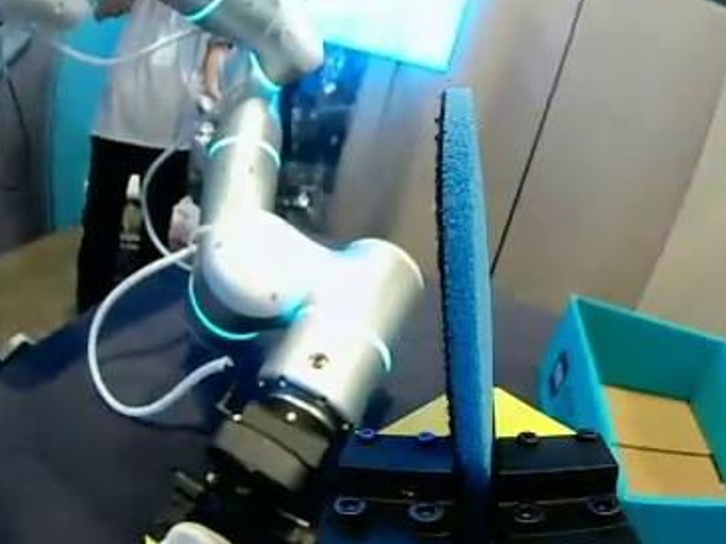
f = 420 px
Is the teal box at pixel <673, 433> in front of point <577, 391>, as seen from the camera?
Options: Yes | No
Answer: No
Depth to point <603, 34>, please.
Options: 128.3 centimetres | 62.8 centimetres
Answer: 128.3 centimetres
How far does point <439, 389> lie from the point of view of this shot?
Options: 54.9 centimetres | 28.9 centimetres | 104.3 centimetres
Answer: 54.9 centimetres
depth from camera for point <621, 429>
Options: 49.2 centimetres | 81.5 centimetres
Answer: 49.2 centimetres
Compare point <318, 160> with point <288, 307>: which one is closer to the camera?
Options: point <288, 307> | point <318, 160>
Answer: point <288, 307>
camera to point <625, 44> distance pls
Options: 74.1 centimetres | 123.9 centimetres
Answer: 123.9 centimetres
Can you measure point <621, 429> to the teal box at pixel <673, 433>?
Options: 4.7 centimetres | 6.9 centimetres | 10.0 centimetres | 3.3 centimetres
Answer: 10.0 centimetres
